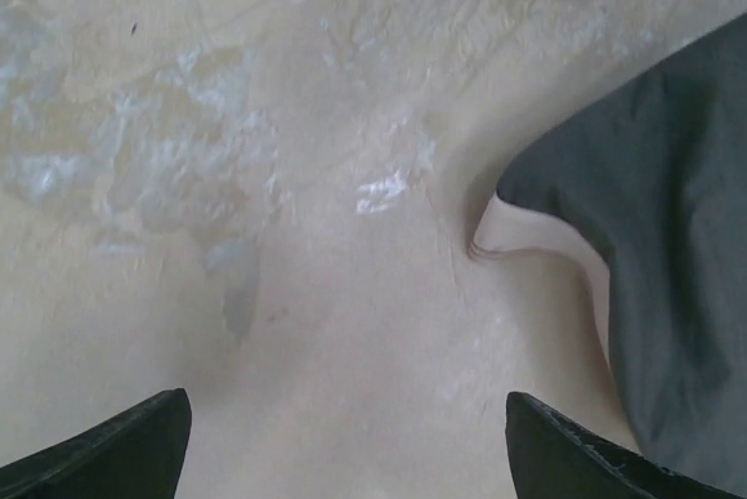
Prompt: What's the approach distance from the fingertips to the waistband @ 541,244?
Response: 101 mm

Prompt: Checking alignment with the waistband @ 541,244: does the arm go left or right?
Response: right

